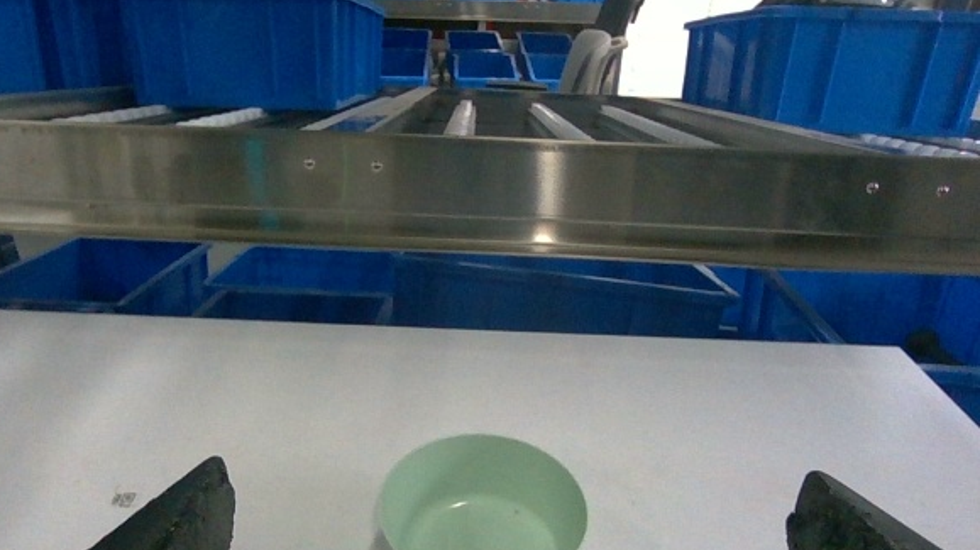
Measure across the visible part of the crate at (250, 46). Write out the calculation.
True span ≈ 40.6 cm
Edge pixels: (129, 44), (380, 50)
Apparent span = √((380 - 129)² + (50 - 44)²) = 251 px
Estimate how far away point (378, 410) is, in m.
0.527
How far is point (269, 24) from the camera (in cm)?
95.9
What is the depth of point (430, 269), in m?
0.885
